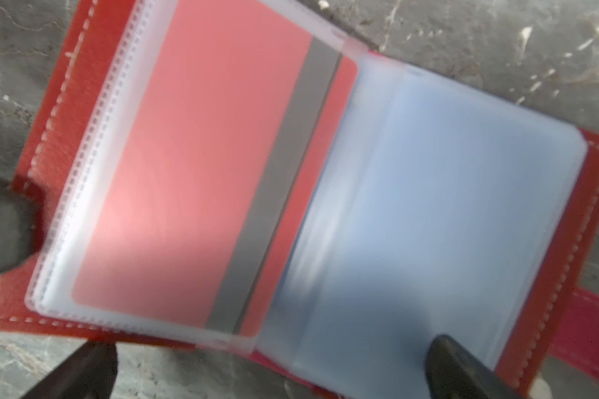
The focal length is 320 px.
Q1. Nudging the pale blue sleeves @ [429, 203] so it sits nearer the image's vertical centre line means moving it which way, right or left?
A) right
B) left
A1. B

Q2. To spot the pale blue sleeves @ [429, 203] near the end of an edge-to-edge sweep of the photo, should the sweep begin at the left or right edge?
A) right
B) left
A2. B

